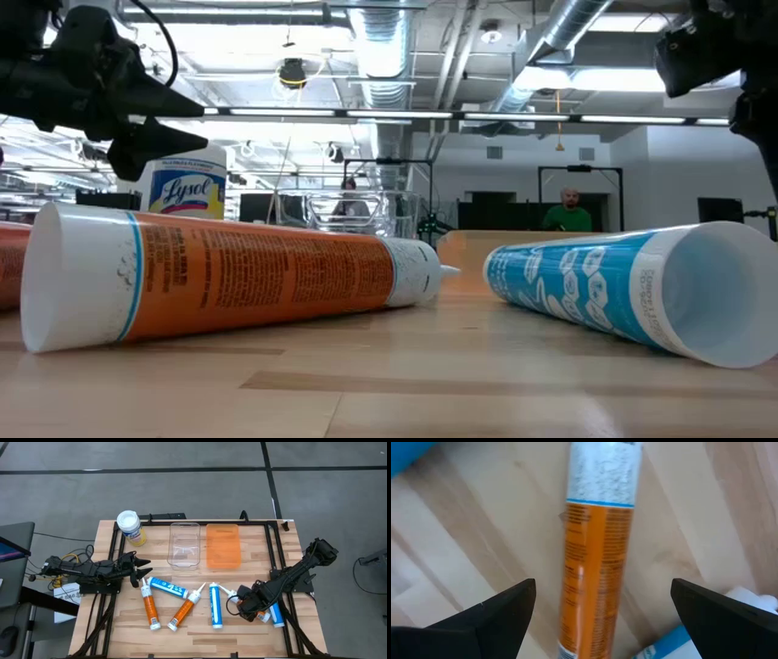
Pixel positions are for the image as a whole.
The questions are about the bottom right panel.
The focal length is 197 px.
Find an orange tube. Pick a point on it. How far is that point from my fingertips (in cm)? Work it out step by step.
Where the fingertips would meet: at (604, 584), depth ≈ 10.9 cm
Orange tube: at (596, 562), depth ≈ 13.3 cm
Ahead = object depth - fingertip depth = 13.3 - 10.9 = 2.4 cm
Right of the fingertips ≈ -0.3 cm
Down from the fingertips ≈ -1.1 cm
Distance = √(ahead² + right² + down²) = √(2.4² + (-0.3)² + (-1.1)²) = 2.7 cm
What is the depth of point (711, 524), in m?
0.178
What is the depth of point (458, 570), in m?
0.180
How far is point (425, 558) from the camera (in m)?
0.175
